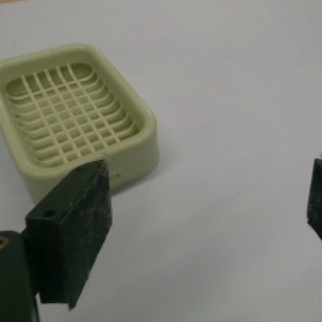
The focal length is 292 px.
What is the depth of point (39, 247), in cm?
6.6
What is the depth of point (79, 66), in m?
0.23
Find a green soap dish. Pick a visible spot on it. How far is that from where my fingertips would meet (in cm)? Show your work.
Where the fingertips would meet: at (206, 178), depth ≈ 11.2 cm
Green soap dish: at (71, 114), depth ≈ 20.0 cm
Ahead = object depth − fingertip depth = 20.0 − 11.2 = 8.8 cm
Right of the fingertips ≈ -8.4 cm
Down from the fingertips ≈ -3.8 cm
Straight-line distance = √(ahead² + right² + down²) = √(8.8² + (-8.4)² + (-3.8)²) = 12.7 cm
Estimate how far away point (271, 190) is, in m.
0.19
